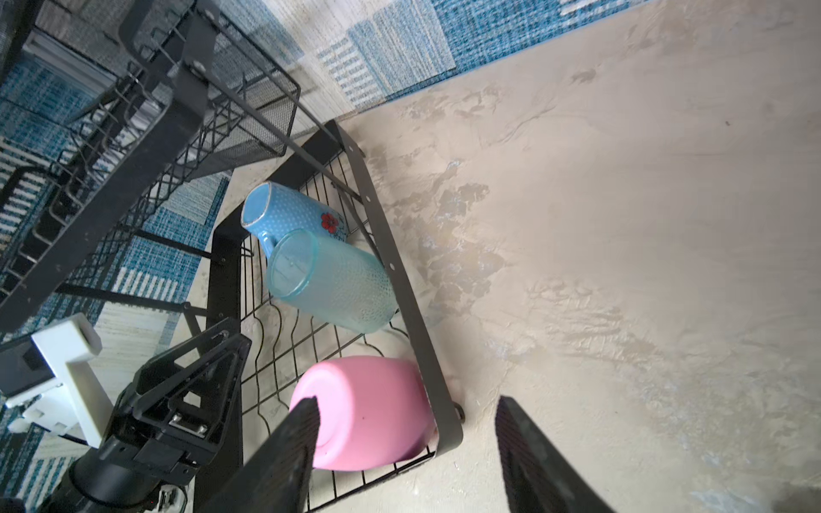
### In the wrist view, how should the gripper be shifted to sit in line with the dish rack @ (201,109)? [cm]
That's 12.9 cm to the left and 8.3 cm up.

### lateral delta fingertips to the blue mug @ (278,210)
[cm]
I'd say 14.3 cm to the left.

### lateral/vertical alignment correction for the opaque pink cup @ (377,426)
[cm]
Shift it 2.0 cm to the left and 9.6 cm down.

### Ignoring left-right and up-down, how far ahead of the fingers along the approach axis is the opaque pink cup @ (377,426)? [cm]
Approximately 6.3 cm.

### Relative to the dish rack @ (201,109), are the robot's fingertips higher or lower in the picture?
The robot's fingertips are lower in the picture.

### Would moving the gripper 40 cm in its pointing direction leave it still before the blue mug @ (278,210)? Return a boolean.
false

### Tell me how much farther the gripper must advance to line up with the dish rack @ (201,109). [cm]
Looks like 13.4 cm.

